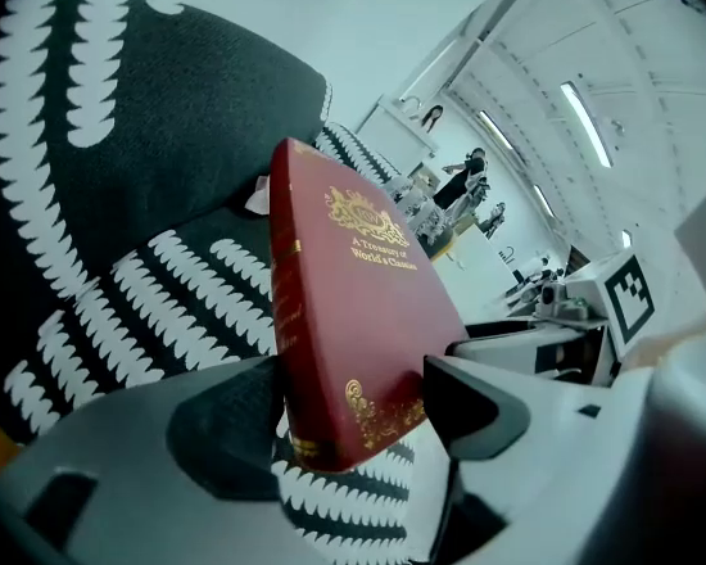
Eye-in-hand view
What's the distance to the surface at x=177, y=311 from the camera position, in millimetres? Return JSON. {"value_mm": 176}
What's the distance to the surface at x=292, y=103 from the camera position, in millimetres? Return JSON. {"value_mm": 297}
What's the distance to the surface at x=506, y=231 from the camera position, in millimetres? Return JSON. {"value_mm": 4341}
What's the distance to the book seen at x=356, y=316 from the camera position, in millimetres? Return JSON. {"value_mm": 107}
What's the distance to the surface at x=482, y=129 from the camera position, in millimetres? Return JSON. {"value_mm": 3318}
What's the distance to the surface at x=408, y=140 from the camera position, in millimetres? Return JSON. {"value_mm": 1024}
